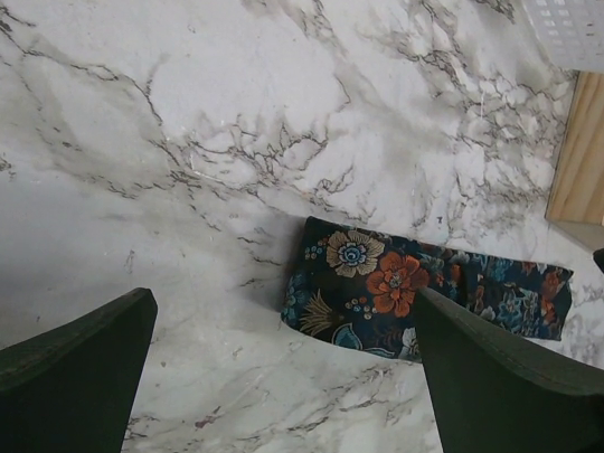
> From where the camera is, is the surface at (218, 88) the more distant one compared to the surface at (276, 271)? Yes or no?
No
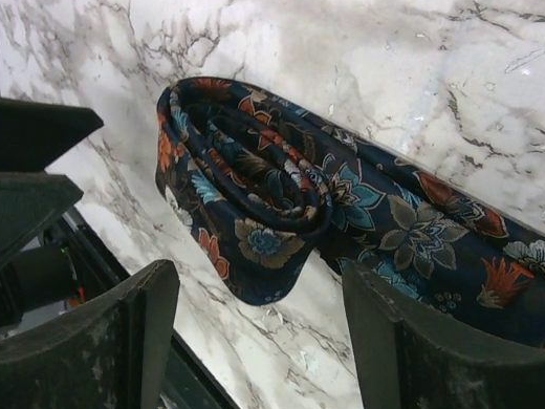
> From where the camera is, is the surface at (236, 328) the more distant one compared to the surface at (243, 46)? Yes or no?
Yes
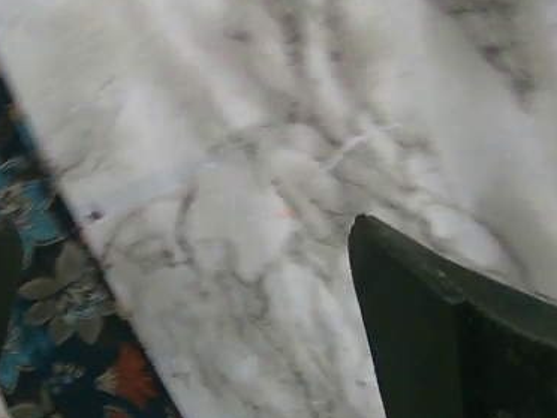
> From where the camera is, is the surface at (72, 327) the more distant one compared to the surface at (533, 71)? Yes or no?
No
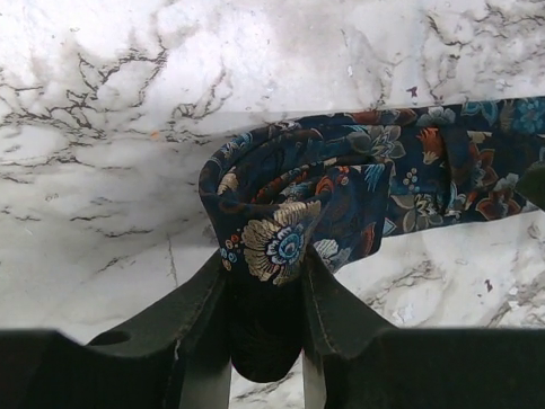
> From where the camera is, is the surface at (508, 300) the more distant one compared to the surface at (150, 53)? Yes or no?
Yes
